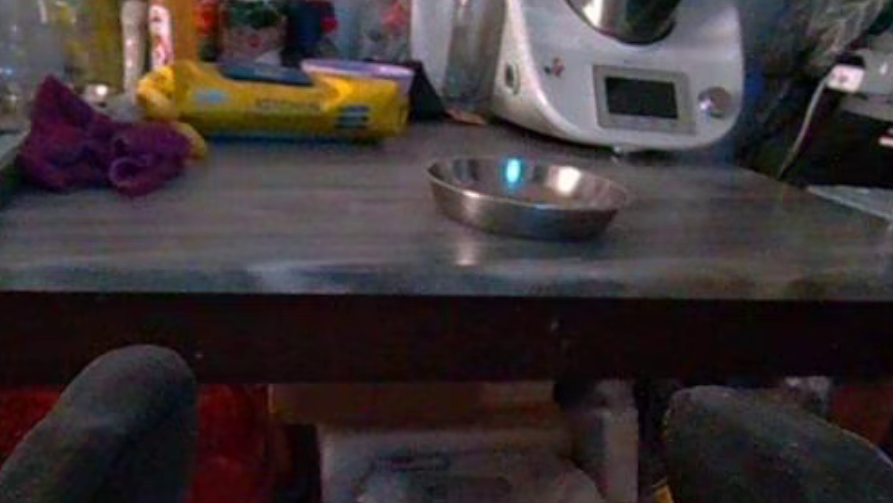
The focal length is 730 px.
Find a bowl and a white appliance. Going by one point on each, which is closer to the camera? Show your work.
Bowl: at (535, 210), depth ≈ 48.4 cm
White appliance: at (581, 84), depth ≈ 82.6 cm
Comparison: 48.4 < 82.6
Closer to the camera: bowl
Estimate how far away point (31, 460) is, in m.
0.069
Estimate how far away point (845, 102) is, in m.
0.967
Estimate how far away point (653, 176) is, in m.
0.754
